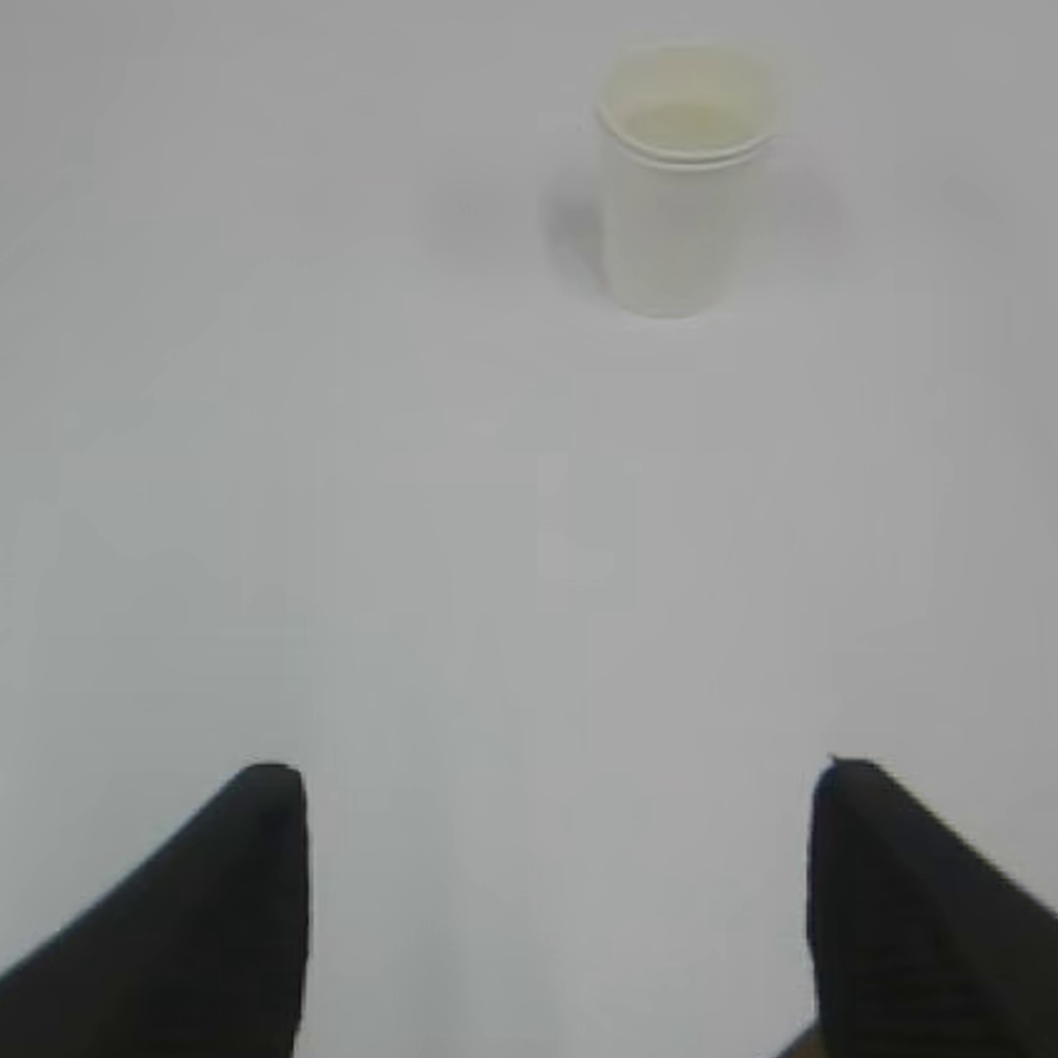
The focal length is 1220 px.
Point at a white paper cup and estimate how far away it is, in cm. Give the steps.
Location: (683, 110)
Edge pixels: (687, 46), (687, 314)
Size in pixels = 314 - 46 = 268 px
True size: about 10.0 cm
Depth = focal length * true size / size in pixels = 1220 * 10.0 / 268 = 45.5 cm
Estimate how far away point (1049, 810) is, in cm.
36.6
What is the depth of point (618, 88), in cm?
46.2
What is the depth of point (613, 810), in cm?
36.3
